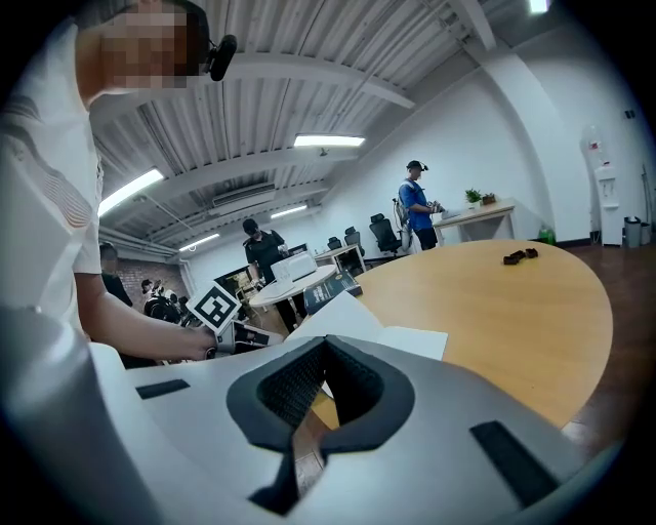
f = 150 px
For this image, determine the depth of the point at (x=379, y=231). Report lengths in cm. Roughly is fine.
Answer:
Roughly 342 cm.
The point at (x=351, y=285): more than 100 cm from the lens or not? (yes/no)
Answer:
No
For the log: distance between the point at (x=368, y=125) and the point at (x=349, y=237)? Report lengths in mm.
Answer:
Just about 2729 mm.
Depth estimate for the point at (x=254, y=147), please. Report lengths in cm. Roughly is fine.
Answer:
That's 217 cm.
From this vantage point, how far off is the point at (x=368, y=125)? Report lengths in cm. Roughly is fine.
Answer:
Estimated at 258 cm.
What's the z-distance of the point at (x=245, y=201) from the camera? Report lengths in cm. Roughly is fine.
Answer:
Roughly 322 cm from the viewpoint.
